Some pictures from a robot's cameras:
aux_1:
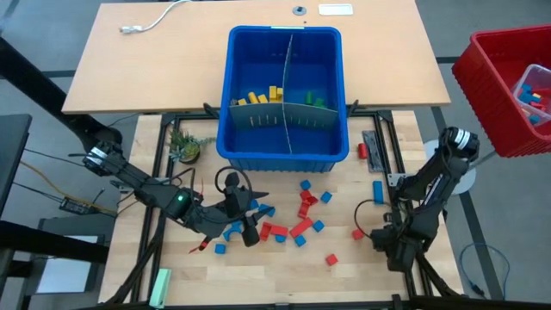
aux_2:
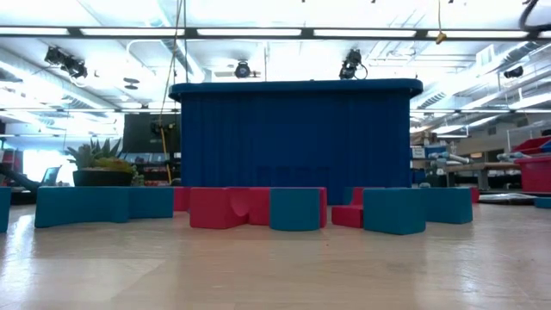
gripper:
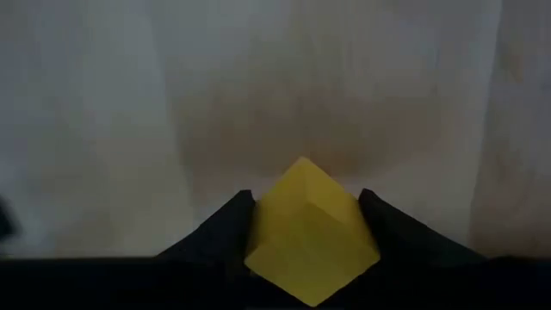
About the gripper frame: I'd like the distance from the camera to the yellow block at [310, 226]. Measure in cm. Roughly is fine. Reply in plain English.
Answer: The range from the camera to the yellow block at [310, 226] is 8 cm.
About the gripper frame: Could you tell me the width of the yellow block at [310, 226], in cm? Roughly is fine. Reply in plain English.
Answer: The real width of the yellow block at [310, 226] is roughly 4 cm.
